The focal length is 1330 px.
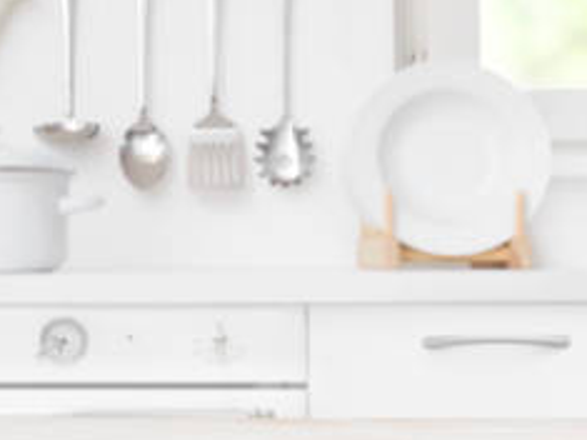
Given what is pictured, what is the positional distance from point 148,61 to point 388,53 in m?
0.43

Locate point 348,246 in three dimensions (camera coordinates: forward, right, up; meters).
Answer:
(2.40, 0.10, -0.05)

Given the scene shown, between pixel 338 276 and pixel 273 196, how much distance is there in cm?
63

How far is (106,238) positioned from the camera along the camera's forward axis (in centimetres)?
243

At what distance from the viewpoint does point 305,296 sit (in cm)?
181

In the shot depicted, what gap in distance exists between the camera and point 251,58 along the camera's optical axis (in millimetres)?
2430

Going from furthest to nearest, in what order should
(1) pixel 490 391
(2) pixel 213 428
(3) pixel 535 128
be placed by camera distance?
1. (3) pixel 535 128
2. (1) pixel 490 391
3. (2) pixel 213 428

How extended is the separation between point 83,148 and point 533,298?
100 cm

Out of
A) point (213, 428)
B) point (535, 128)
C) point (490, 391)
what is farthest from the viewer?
point (535, 128)

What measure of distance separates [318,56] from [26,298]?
802 mm

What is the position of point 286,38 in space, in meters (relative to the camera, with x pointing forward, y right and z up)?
(2.41, -0.01, 0.32)

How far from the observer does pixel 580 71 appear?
2457 millimetres

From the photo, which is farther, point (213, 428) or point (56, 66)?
point (56, 66)

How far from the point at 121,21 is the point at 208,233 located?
0.41m

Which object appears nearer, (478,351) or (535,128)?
(478,351)

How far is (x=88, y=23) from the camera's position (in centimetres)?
246

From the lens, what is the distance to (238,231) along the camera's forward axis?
2.42 meters

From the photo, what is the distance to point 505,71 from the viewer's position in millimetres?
2475

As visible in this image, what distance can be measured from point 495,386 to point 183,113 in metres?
0.90

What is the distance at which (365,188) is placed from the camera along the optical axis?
7.00 feet

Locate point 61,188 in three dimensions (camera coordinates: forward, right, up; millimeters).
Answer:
(2025, -345, 46)

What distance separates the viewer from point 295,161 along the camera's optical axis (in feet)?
7.81

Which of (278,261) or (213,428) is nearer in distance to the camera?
(213,428)
